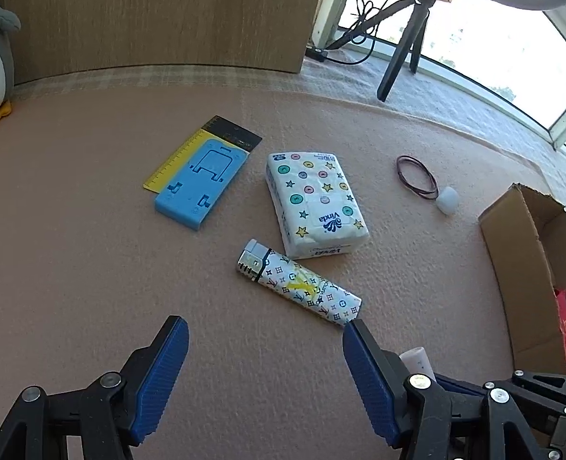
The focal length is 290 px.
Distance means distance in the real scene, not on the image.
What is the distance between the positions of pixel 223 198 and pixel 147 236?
0.07 m

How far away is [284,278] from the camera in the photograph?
18.8 cm

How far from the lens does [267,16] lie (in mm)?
287

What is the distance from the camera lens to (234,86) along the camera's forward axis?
1.016ft

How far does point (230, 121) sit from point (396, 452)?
1.024 feet

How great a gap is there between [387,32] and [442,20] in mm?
145

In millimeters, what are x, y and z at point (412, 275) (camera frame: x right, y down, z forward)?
(110, 37, 230)

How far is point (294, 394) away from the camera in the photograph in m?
0.16

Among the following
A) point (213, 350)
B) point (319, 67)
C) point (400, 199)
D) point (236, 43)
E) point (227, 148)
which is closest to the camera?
point (213, 350)

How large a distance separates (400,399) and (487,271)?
267 mm

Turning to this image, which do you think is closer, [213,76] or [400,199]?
[400,199]

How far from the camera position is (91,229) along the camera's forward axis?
7.12 inches

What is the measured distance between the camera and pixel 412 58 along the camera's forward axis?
1.484 feet

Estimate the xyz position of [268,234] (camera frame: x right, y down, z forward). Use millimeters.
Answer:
(-10, 3, 215)

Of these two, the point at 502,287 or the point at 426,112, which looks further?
the point at 426,112

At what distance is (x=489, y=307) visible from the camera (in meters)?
0.23

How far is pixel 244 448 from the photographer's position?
136 millimetres

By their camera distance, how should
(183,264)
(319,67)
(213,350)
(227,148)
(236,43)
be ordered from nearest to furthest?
(213,350) → (183,264) → (227,148) → (236,43) → (319,67)

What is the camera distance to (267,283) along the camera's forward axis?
18.7 centimetres

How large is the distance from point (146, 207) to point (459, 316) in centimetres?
27.5

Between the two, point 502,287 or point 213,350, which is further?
point 502,287

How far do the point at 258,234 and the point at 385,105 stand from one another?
285mm

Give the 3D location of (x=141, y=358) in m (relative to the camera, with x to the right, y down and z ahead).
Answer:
(-0.044, 0.041, 0.079)
